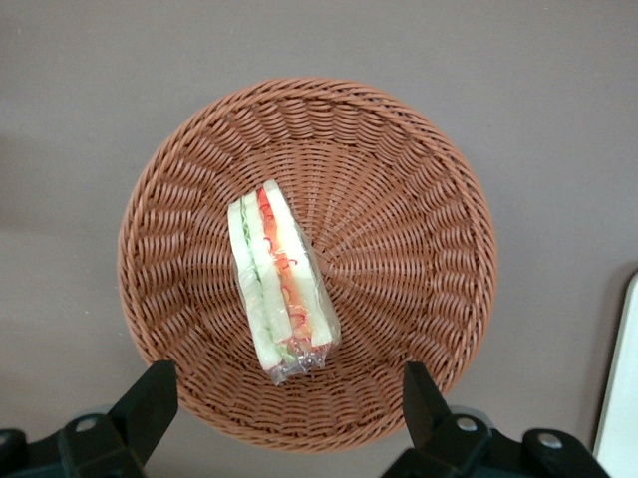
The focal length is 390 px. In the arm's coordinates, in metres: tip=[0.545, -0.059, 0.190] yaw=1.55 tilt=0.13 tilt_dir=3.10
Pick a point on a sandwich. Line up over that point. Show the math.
Sandwich: pixel (280, 284)
Spot straight below the gripper: (300, 326)
Offset right in the picture ≈ -0.013 m
Offset up in the picture ≈ 0.023 m
Picture right, in the arm's axes = (cos(yaw), sin(yaw)) = (cos(1.55), sin(1.55)) = (0.021, 1.000)
Picture up, in the arm's axes = (-sin(yaw), cos(yaw)) = (-1.000, 0.021)
Move = offset right × picture right + offset up × picture up = -0.013 × (0.021, 1.000) + 0.023 × (-1.000, 0.021) = (-0.023, -0.013) m
Goal = tip + move = (0.545, -0.059) + (-0.023, -0.013) = (0.522, -0.072) m
Length of the move = √((-0.023)² + (-0.013)²) = 0.026 m
Already lined up (within 0.02 m)? 0.026 ≥ 0.02, so no
